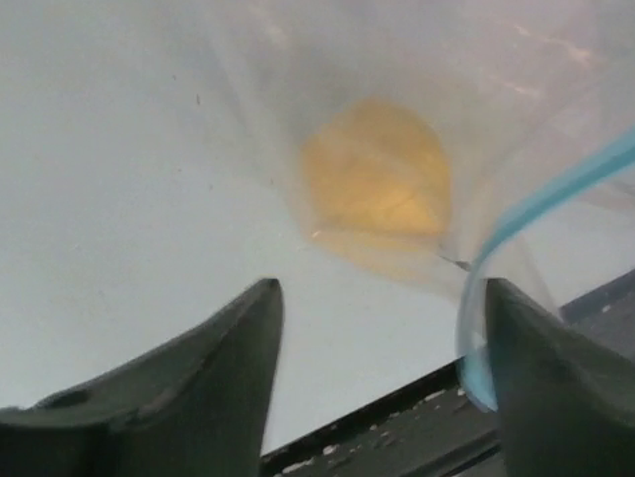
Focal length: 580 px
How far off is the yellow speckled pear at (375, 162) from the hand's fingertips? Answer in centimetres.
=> Approximately 21.6cm.
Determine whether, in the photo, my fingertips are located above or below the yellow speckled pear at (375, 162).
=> Below.
